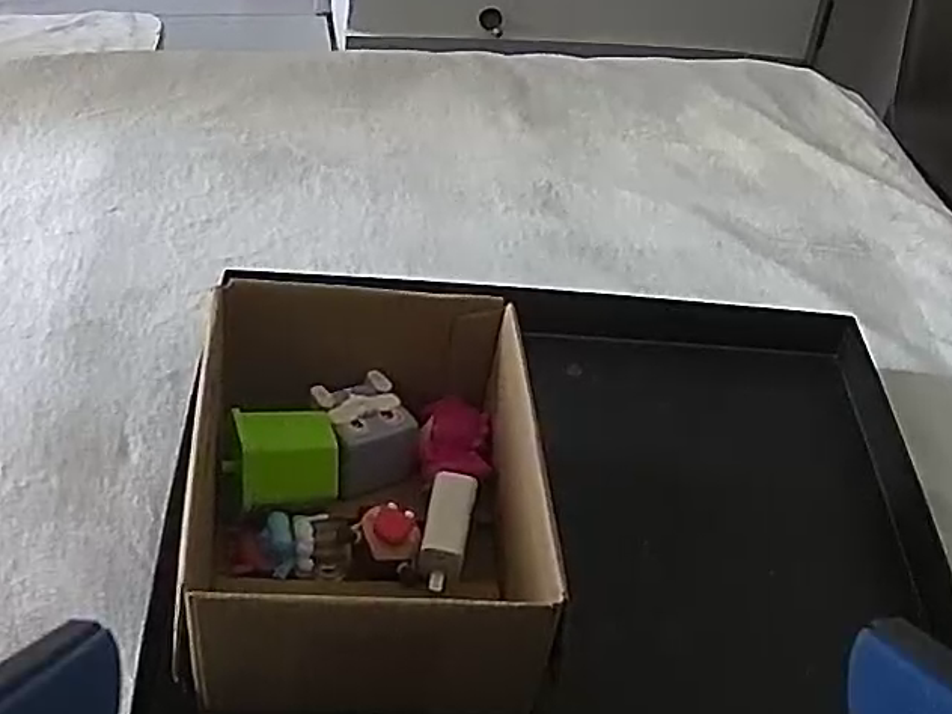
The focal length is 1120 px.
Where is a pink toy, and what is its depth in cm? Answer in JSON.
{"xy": [457, 436], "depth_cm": 56.9}
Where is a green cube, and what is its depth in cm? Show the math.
Location: (280, 449)
Edges: (233, 462), (337, 458)
Size in pixels = √((337 − 233)² + (462 − 458)²) = 104 px
Physical size ≈ 5.0 cm
Distance = focal length × physical size ÷ size in pixels = 1120 × 5.0 ÷ 104 = 53.8 cm
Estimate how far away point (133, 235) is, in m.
0.76
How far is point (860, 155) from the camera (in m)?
0.96
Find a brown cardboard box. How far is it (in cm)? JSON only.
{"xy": [466, 652], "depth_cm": 44.0}
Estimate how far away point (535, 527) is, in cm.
47.7
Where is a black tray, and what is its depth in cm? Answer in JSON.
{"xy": [741, 511], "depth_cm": 61.7}
